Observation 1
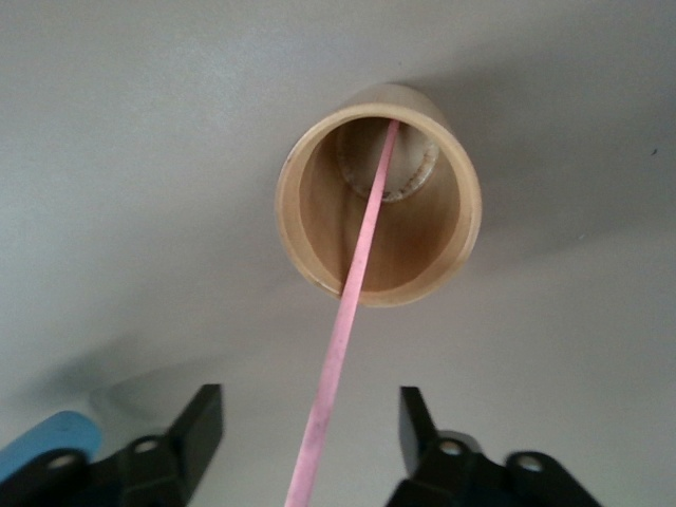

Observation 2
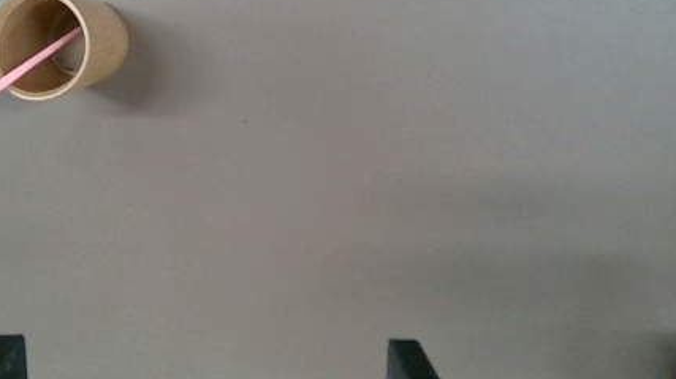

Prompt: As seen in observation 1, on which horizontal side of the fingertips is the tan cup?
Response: right

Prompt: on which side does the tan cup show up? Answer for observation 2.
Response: left

